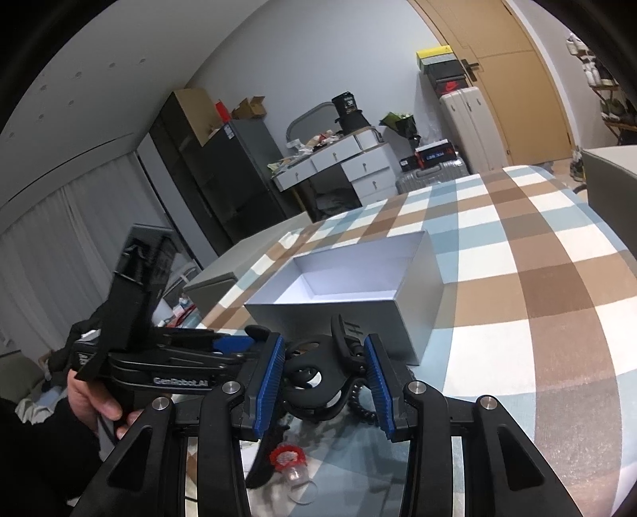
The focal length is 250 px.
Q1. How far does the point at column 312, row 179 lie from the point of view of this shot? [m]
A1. 2.25 metres

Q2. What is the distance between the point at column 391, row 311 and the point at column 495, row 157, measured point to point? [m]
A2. 1.65 metres

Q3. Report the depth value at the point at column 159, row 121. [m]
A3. 2.01 metres

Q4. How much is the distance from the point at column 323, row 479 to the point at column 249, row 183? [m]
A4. 2.25 metres

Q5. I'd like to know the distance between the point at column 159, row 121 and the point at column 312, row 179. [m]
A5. 2.12 metres

